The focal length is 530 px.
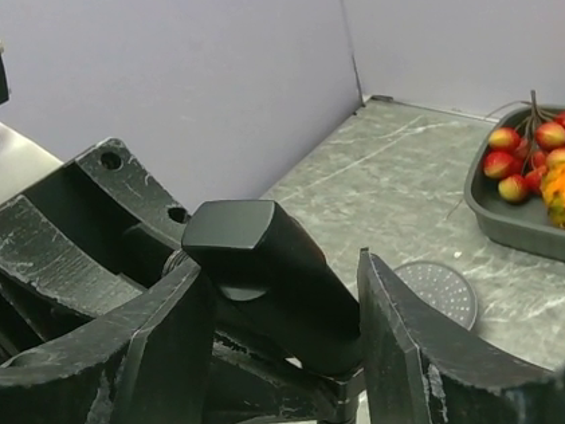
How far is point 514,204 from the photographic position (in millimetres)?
688

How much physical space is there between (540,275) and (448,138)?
0.312 meters

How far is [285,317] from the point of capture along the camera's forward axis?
126 millimetres

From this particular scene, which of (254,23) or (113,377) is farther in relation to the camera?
(254,23)

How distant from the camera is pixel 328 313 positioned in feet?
0.436

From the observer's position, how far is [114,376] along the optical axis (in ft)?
0.246

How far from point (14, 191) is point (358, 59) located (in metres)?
0.868

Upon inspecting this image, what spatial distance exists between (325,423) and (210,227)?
0.277 ft

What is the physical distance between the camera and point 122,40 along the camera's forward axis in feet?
2.147

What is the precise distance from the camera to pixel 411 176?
0.803 m

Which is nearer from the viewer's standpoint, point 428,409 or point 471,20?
point 428,409

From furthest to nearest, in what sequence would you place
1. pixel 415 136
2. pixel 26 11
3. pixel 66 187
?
pixel 415 136 > pixel 26 11 > pixel 66 187

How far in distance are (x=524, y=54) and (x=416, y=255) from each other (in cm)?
35.0

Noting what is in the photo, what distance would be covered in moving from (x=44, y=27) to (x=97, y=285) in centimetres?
51.7

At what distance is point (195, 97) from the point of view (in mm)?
755

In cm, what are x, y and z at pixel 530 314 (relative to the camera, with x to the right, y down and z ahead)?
(27.5, 11.4, 57.4)

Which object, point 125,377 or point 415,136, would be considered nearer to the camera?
point 125,377

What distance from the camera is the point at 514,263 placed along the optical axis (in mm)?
630

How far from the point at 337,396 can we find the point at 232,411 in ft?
0.120

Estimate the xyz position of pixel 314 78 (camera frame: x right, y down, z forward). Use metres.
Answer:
(0.057, -0.235, 0.922)

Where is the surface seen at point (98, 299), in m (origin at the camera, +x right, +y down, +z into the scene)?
(-0.058, 0.028, 0.169)

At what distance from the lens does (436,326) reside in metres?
0.092

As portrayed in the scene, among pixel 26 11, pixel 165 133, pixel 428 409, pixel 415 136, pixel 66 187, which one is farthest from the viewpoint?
pixel 415 136
